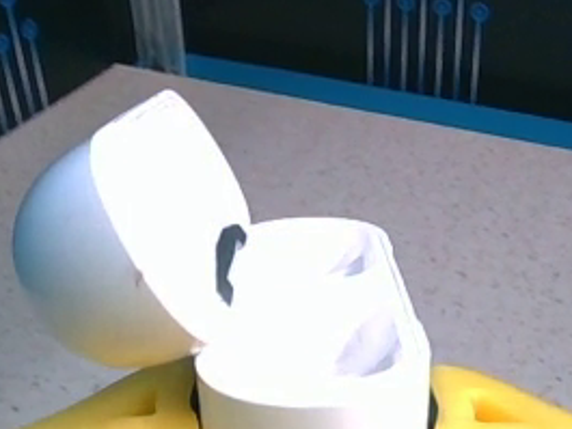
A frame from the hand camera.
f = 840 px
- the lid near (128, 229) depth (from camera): 76 mm
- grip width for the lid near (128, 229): 26 mm
